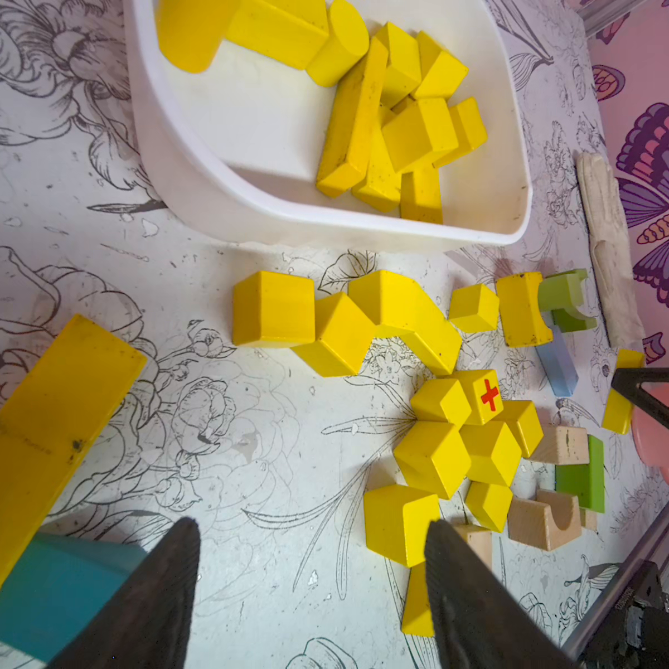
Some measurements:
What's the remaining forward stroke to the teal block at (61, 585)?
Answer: 1.2 centimeters
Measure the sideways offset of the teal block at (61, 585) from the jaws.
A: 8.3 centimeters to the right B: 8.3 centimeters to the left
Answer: B
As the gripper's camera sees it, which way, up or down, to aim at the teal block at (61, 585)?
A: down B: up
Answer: A
